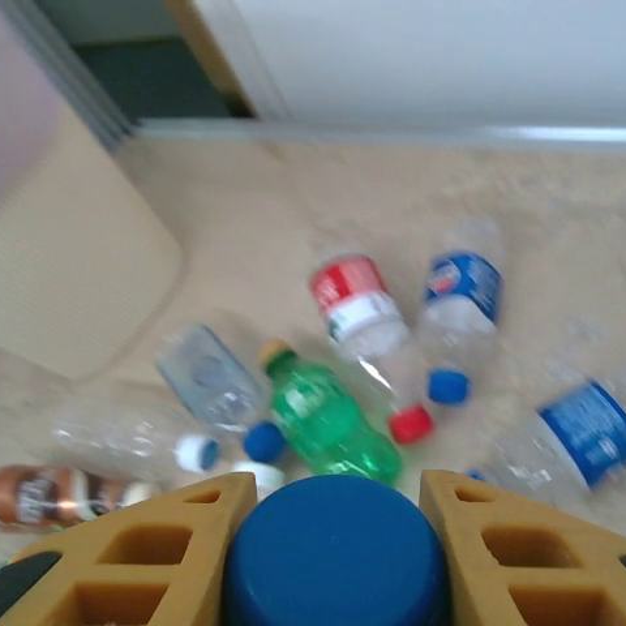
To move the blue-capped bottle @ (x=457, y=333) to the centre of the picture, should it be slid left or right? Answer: Left.
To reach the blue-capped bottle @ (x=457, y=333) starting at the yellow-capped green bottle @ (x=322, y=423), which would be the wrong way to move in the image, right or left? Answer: Left.
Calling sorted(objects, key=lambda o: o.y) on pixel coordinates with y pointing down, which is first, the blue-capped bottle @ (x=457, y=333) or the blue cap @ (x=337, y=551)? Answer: The blue-capped bottle.
